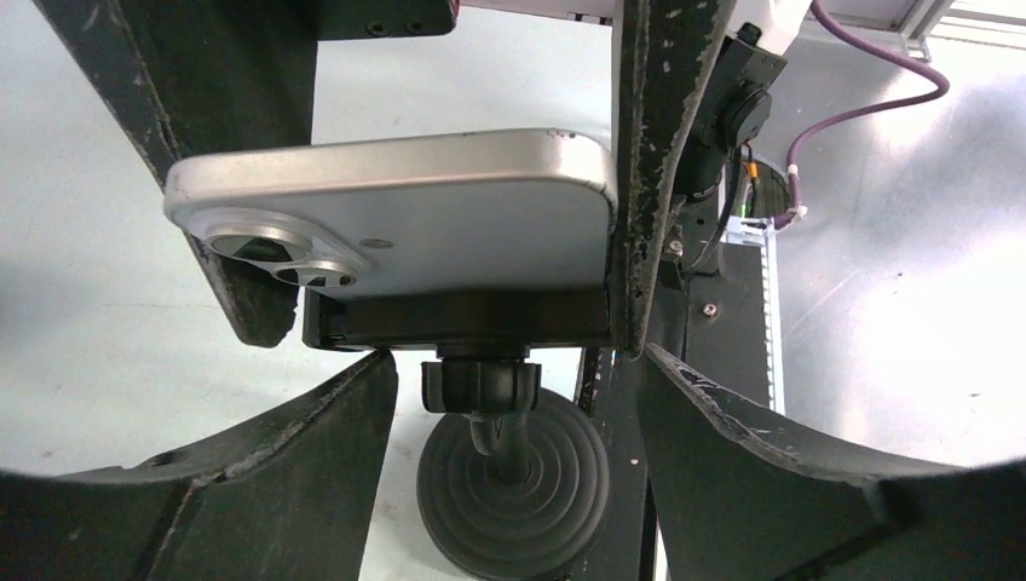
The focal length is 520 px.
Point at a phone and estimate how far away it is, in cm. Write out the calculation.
Location: (468, 211)
Edge pixels: (180, 226), (615, 206)
Span in the image = sqrt((615 - 180)^2 + (226 - 206)^2) = 435 px
Real span ≈ 6.7 cm
Distance from the camera = focal length * real span / span in the image = 520 * 6.7 / 435 = 8.0 cm
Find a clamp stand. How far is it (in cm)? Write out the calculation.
Location: (543, 521)
Edge pixels: (420, 463), (608, 466)
Span in the image = sqrt((608 - 420)^2 + (466 - 463)^2) = 188 px
Real span ≈ 11.5 cm
Distance from the camera = focal length * real span / span in the image = 520 * 11.5 / 188 = 31.8 cm
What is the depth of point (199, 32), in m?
0.091
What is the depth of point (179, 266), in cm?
40.5
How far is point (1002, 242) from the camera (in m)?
0.432
